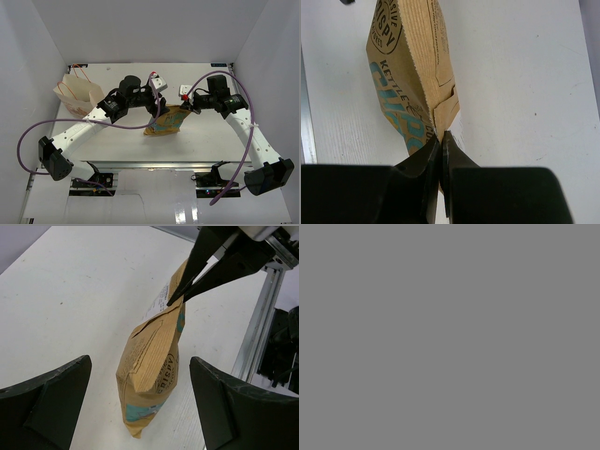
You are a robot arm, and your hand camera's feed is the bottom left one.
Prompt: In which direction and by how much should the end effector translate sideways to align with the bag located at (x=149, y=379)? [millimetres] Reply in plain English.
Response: Approximately 8 mm right.

